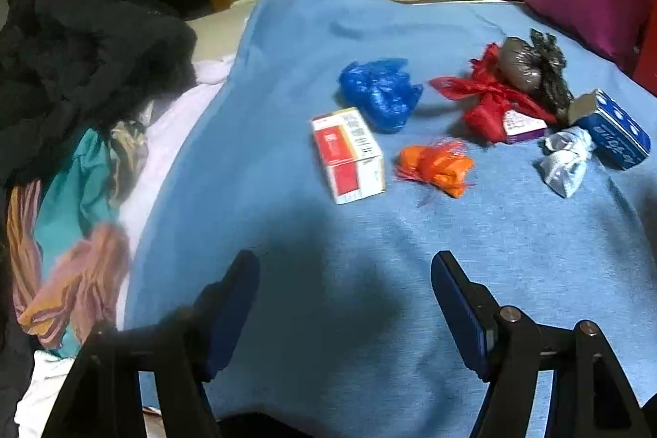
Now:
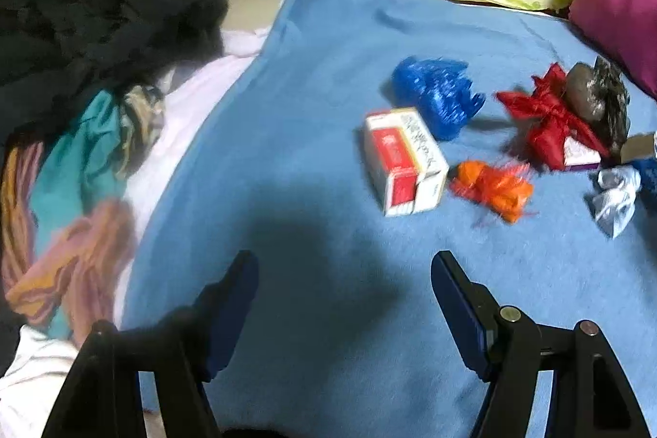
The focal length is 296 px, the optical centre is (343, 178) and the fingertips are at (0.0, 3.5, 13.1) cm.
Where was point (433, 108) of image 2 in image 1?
[373, 104]
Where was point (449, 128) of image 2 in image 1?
[392, 120]
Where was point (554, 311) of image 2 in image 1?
[507, 276]
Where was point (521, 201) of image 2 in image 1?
[460, 175]
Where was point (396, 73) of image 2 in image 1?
[341, 79]
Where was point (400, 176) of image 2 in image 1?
[339, 166]
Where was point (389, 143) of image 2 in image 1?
[330, 140]
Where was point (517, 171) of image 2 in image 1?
[451, 147]
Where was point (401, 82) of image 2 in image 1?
[346, 86]
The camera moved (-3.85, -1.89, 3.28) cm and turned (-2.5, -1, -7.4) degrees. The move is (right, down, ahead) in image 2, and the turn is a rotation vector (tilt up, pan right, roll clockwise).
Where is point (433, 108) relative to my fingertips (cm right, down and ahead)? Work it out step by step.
Same point in image 1: (373, 104)
Lens distortion: too large to triangulate
Depth by eye ~ 27.7 cm
Right of the camera ~ 8.9 cm
Down from the camera ~ -7.0 cm
From the fingertips = (right, down, depth) - fingertips = (8.9, -7.0, 27.7) - (0.0, 3.5, 13.1) = (8.9, -10.5, 14.6) cm
Between the fingers? no
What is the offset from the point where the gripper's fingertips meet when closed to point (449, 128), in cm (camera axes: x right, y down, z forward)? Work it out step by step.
Same point in image 1: (392, 120)
Lens distortion: too large to triangulate
Depth by eye ~ 28.2 cm
Right of the camera ~ 10.7 cm
Down from the camera ~ -5.1 cm
From the fingertips = (right, down, depth) - fingertips = (10.7, -5.1, 28.2) - (0.0, 3.5, 13.1) = (10.7, -8.6, 15.1) cm
Between the fingers? no
